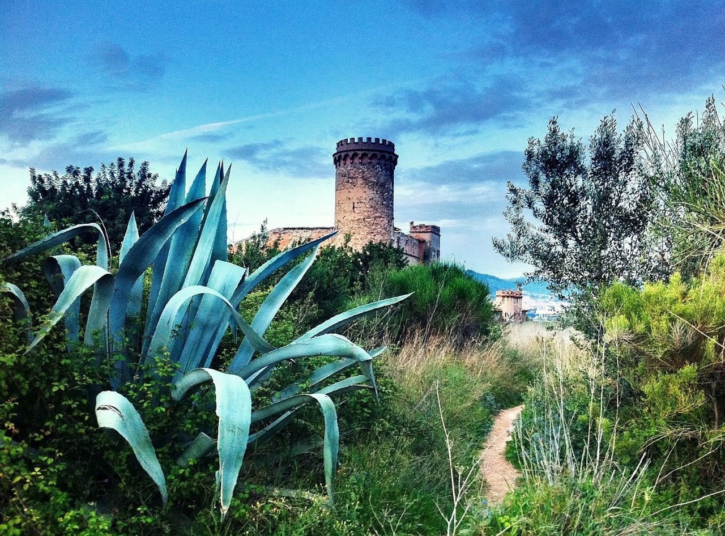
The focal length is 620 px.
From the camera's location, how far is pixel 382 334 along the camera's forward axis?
8289 mm

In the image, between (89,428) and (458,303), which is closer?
(89,428)

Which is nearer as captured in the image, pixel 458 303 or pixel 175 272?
pixel 175 272

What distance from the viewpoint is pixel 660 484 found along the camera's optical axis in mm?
4051

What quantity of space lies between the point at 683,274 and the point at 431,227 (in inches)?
1151

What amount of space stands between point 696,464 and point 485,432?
91.7 inches

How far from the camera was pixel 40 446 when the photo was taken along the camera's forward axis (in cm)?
301

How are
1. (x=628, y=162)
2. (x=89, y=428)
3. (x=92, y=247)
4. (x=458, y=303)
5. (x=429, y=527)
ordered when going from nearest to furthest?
(x=89, y=428)
(x=429, y=527)
(x=92, y=247)
(x=628, y=162)
(x=458, y=303)

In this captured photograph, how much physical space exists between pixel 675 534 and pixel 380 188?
25.9 m

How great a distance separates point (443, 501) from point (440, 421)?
4.28 ft

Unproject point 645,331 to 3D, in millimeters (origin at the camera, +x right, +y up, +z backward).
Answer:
(1947, -438, -4254)

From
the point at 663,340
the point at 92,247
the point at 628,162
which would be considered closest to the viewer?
the point at 663,340

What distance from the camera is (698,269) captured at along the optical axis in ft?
18.6

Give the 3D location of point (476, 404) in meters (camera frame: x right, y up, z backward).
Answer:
(1.22, -1.47, -6.66)

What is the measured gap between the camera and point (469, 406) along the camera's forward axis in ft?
20.6

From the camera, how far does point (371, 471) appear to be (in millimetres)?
3680

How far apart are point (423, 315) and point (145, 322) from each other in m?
6.50

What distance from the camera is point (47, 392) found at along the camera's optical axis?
2.95 metres

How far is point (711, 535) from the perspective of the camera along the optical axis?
3.58 meters

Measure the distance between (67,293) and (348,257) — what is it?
9.24 m

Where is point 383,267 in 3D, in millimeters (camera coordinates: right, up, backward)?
(395, 5, -11836)

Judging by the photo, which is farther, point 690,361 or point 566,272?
point 566,272

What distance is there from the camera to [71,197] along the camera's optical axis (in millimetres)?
14297
